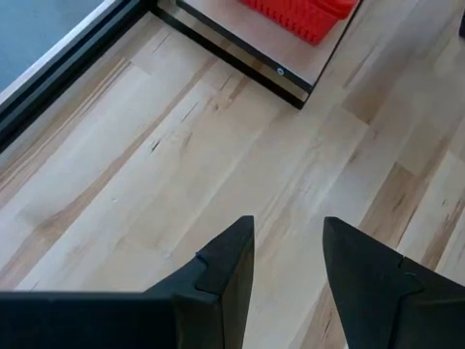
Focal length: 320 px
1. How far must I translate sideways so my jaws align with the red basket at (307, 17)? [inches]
Right 1.0 in
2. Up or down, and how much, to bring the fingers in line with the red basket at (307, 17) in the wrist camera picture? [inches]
Up 3.7 in
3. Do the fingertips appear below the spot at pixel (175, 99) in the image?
Yes
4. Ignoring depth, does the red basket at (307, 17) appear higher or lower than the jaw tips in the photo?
Higher
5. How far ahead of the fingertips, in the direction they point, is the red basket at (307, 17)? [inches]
About 8.4 in
